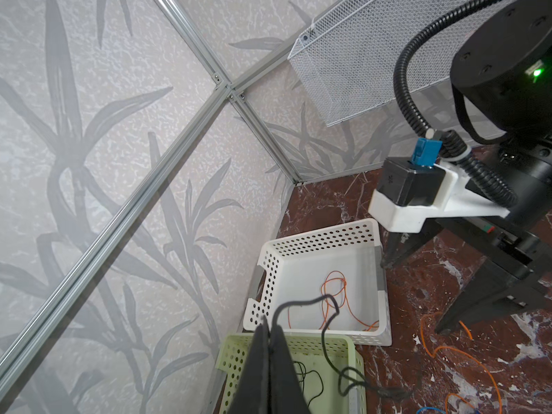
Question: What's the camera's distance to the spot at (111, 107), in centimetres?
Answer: Roughly 47.3 centimetres.

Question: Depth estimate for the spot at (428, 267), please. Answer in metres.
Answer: Roughly 0.441 metres.

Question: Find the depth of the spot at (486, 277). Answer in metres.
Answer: Roughly 0.173 metres.

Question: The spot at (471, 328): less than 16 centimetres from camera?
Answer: No.

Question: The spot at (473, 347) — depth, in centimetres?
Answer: Roughly 34.6 centimetres.

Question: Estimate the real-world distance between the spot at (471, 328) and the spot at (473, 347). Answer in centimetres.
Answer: Roughly 2.5 centimetres.

